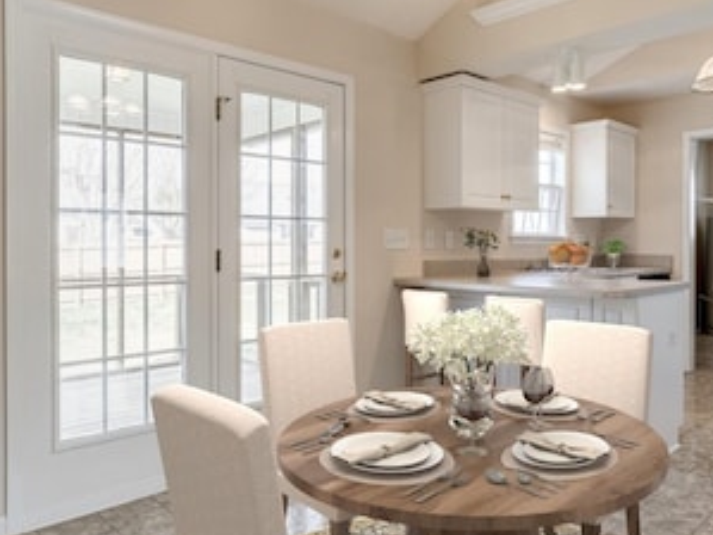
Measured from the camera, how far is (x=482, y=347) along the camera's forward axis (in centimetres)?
157

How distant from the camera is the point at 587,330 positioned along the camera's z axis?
2.20 m

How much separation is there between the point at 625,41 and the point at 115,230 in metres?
2.88

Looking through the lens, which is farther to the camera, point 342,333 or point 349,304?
point 349,304

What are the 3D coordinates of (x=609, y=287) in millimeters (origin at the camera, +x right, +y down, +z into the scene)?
(1275, 96, 3034)

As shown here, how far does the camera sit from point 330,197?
3.67 meters

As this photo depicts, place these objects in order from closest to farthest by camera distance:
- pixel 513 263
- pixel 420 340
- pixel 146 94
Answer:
1. pixel 420 340
2. pixel 146 94
3. pixel 513 263

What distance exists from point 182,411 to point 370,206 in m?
2.86

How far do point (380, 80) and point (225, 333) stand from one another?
187 cm

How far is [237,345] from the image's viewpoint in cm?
327

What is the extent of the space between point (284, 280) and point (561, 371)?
5.69 ft

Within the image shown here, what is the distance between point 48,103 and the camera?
2626 mm

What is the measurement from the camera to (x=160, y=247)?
9.79 feet

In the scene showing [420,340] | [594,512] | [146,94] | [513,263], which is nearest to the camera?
[594,512]

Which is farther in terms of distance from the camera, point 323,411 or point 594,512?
point 323,411

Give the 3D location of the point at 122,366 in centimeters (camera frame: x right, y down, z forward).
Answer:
(-106, 45, 292)

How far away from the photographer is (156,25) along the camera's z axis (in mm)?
2885

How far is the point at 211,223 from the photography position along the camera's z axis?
3.14m

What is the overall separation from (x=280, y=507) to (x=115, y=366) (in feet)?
6.79

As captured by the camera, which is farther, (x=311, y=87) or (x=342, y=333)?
(x=311, y=87)

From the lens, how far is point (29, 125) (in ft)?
8.43

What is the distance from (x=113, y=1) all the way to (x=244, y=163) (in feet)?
3.14

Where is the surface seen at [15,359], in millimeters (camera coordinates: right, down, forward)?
(-1360, 361, 2570)
